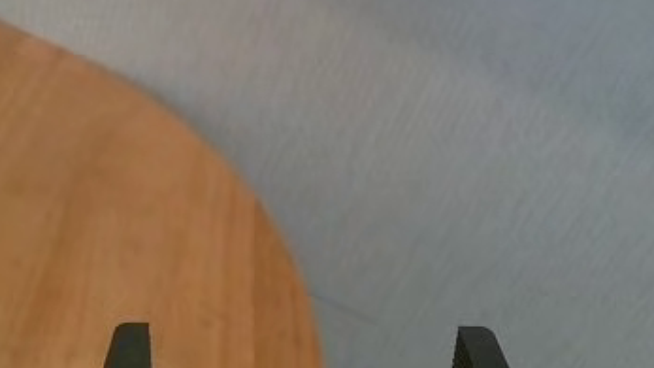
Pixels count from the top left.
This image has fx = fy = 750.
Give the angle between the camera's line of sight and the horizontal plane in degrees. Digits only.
27
